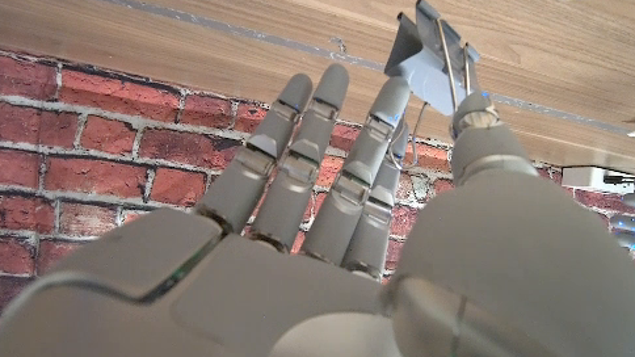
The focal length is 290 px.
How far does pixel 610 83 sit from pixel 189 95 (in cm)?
60.2

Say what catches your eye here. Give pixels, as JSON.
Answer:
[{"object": "paper clamp", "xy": [430, 45]}]

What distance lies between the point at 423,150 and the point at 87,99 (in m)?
0.631

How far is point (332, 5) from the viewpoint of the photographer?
23.7 centimetres

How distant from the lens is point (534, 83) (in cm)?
30.4

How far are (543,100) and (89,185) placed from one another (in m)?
0.688

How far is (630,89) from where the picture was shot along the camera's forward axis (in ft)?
0.926

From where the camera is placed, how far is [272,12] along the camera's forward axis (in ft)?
0.860

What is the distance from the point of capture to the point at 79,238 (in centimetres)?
51.3

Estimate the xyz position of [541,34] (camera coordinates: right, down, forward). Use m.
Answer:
(0.178, -0.105, 0.225)

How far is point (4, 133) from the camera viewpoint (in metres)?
0.519

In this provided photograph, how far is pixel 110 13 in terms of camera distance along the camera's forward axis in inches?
12.53

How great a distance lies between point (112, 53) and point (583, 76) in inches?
22.77

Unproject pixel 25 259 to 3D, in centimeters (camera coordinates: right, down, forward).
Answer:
(-49.8, 12.9, 52.5)

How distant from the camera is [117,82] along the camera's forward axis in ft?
1.768

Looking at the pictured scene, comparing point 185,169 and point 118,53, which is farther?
point 185,169

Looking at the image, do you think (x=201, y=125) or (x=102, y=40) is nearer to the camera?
(x=102, y=40)

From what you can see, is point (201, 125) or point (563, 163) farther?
point (563, 163)
